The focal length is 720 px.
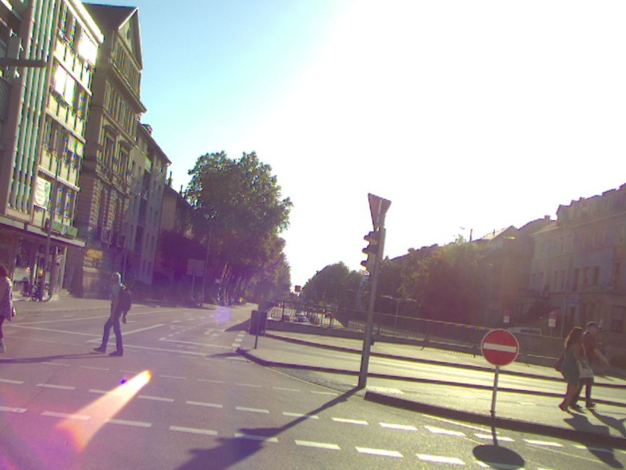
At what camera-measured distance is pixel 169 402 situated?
9455 millimetres

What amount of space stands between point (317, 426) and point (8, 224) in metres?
27.1

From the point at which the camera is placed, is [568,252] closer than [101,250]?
No

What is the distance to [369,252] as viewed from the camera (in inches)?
603

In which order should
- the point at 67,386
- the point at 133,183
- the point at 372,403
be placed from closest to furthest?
the point at 67,386 < the point at 372,403 < the point at 133,183

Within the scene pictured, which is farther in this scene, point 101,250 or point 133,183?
point 133,183

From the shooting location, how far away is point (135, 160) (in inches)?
2665

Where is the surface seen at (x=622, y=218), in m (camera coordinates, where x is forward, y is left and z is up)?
(66.07, -26.83, 1.26)

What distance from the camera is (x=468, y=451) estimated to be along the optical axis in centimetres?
874

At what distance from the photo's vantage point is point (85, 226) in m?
48.8

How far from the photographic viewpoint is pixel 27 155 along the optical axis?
34308mm

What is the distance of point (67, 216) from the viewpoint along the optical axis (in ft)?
141

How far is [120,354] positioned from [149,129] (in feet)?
212

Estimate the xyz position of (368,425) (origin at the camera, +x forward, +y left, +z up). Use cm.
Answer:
(982, -74, -253)

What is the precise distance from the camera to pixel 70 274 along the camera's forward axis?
156 feet

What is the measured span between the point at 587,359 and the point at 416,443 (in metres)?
6.29

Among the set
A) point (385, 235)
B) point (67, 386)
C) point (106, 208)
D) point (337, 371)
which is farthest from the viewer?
point (106, 208)

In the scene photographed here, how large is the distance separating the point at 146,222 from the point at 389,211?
209 feet

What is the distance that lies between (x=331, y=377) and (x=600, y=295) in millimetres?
51816

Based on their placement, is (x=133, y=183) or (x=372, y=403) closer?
(x=372, y=403)

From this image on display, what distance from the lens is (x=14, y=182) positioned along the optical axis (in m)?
33.2

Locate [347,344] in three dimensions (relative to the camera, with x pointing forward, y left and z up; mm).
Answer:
(30746, -1400, -4544)

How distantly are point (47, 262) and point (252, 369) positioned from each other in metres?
23.2
